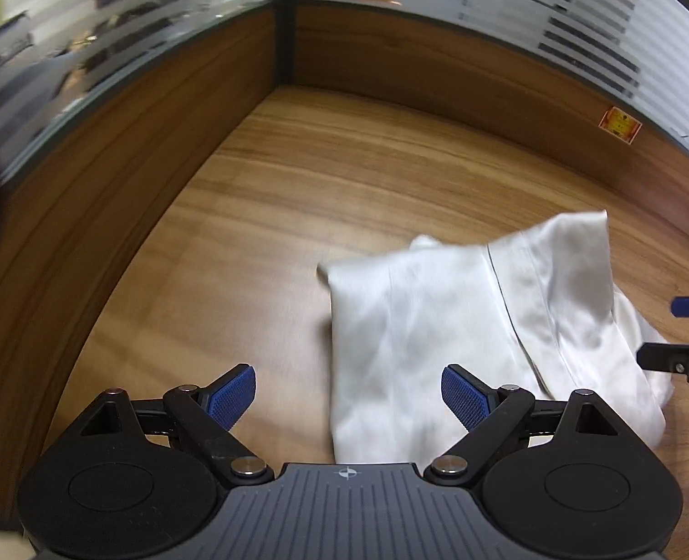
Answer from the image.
Operator: Distance of the white garment near column 456, row 313 from the lens? A rough figure will do.
Robot: 21 centimeters.
Operator: Distance of the wooden desk near column 297, row 177 from the lens? A rough figure will do.
Robot: 30 centimeters.
Operator: Distance of point column 612, row 349 from the lens? A rough figure will do.
Robot: 22 centimeters.
Operator: Distance of point column 239, row 187 from the lens? A rough figure will do.
Robot: 29 centimeters.
Operator: Distance of point column 306, row 12 from the lens? A rough figure will do.
Robot: 35 centimeters.
Operator: Distance of point column 578, row 413 from the lens? A rough figure will do.
Robot: 7 centimeters.
Operator: how far is point column 76, row 377 from the white garment near column 456, row 313 in real life
A rough figure will do.
Robot: I get 27 centimeters.
Operator: Could you figure out which of point column 76, row 377 and point column 193, row 181 is farther away?
Robot: Farther: point column 193, row 181
